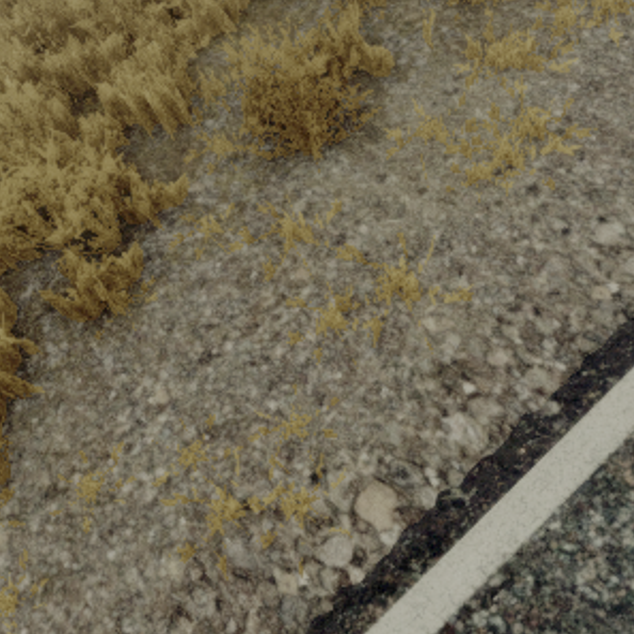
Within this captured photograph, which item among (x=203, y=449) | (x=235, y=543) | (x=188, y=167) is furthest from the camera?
(x=188, y=167)

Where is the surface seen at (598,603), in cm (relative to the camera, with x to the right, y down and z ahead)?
(99, 100, 267)

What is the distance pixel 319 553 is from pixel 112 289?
186 cm

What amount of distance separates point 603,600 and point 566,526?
268mm

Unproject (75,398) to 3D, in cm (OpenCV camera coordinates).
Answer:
(-130, 42, 362)

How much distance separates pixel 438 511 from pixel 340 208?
68.5 inches

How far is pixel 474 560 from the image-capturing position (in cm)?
282

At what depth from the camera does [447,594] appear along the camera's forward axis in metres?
2.77

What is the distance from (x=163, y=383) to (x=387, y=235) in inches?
57.4

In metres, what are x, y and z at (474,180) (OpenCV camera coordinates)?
(0.87, -0.79, 3.88)

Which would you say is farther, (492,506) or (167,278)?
(167,278)

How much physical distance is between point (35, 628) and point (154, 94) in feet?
10.1

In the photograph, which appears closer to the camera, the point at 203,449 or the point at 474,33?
the point at 203,449

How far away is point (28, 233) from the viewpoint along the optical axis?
4210 millimetres

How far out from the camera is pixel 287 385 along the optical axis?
137 inches

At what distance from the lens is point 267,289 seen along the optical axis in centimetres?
376

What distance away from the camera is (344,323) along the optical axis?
358cm

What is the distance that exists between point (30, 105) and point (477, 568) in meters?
3.89

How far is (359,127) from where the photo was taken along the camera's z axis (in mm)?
3988

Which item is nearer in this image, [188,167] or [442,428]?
[442,428]

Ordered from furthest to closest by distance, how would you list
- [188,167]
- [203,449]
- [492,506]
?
1. [188,167]
2. [203,449]
3. [492,506]

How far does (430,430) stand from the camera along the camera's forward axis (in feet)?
10.6

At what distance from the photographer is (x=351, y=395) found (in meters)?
3.39
